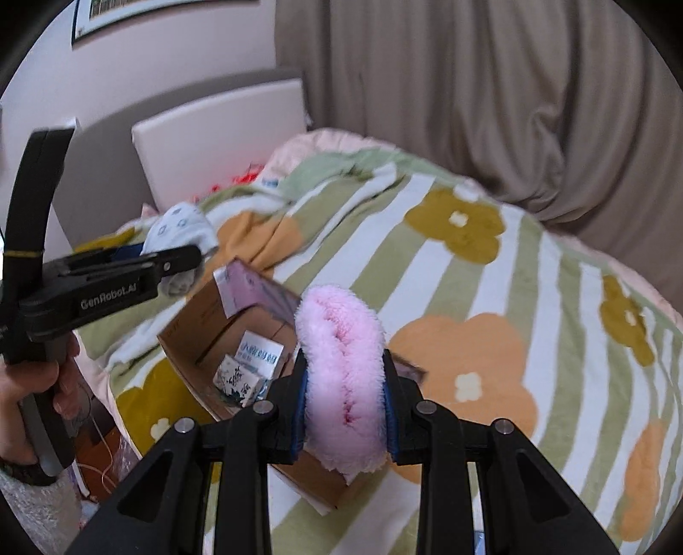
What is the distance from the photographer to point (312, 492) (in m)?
0.182

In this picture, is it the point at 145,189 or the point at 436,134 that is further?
the point at 436,134

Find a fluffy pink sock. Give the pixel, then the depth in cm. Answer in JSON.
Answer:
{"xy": [342, 363], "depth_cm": 9.7}

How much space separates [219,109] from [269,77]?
0.294 m

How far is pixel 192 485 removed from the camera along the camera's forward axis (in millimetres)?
46

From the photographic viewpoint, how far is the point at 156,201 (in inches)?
24.85

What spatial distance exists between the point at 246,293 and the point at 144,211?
0.526 metres

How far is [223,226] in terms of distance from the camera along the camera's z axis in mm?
468

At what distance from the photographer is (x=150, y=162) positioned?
1.792ft

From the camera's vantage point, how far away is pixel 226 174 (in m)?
0.771

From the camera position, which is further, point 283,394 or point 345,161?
point 345,161

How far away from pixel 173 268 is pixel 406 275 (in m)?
0.396

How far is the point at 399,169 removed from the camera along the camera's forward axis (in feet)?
2.350

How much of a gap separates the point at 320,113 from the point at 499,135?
2.550 feet

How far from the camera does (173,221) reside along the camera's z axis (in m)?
0.167

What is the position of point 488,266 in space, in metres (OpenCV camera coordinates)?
(0.306, -0.051, 0.485)

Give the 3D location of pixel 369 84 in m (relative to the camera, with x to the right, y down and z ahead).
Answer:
(0.104, -0.785, 0.764)

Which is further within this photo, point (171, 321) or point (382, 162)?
point (382, 162)
